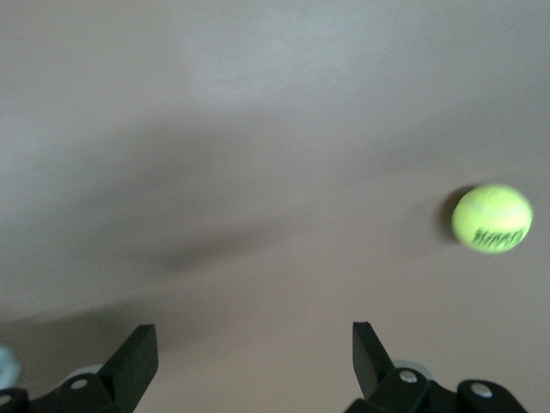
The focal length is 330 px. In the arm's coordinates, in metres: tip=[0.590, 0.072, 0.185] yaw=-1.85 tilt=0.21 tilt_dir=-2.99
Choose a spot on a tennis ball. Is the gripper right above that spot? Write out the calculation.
Tennis ball: at (491, 219)
Where the gripper would land: (248, 210)
Offset right in the image: about 0.235 m
Offset up in the image: about -0.002 m
Image right, in the arm's axes = (cos(yaw), sin(yaw)) = (cos(-1.85), sin(-1.85)) = (-0.276, -0.961)
Image up, in the arm's axes = (-sin(yaw), cos(yaw)) = (0.961, -0.276)
Move = offset right * image right + offset up * image up = 0.235 * (-0.276, -0.961) + (-0.002) * (0.961, -0.276) = (-0.067, -0.225) m
Target = tip + move = (0.590, 0.072) + (-0.067, -0.225) = (0.523, -0.153) m
Distance to move = sqrt((-0.067)^2 + (-0.225)^2) = 0.235 m
Lined up (within 0.02 m)? 0.235 >= 0.02, so no
